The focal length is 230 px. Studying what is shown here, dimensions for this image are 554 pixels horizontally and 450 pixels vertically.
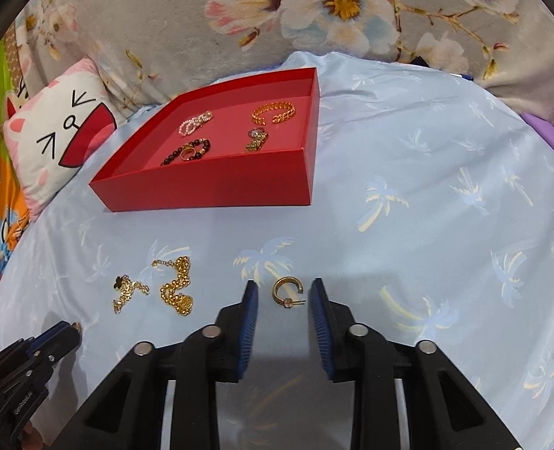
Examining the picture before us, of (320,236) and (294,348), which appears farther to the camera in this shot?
(320,236)

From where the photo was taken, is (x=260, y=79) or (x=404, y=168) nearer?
(x=404, y=168)

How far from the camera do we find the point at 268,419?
0.273ft

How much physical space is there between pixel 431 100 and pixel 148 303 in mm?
396

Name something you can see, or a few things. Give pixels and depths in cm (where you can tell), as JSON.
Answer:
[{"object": "cat-face cushion", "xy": [57, 133]}, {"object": "gold chain bracelet", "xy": [273, 113]}, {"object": "red tray", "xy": [209, 189], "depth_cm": 17.4}, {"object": "clover-charm chain", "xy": [129, 290]}]

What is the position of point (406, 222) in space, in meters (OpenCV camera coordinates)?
(0.090, -0.002, 0.142)

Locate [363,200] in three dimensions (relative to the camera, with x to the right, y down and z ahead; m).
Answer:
(0.065, -0.019, 0.164)

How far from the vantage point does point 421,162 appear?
0.591ft

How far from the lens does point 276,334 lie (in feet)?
0.374

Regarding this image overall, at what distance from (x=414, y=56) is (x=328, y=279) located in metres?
0.493

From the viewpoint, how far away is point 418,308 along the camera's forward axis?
0.104 meters

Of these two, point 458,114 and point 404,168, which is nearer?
point 404,168

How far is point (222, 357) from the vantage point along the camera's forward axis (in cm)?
6.7

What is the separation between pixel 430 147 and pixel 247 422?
275 millimetres

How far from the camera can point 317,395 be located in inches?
3.46

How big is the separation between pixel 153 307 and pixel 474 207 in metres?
0.255

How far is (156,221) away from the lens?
197 mm

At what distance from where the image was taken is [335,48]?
0.350 m
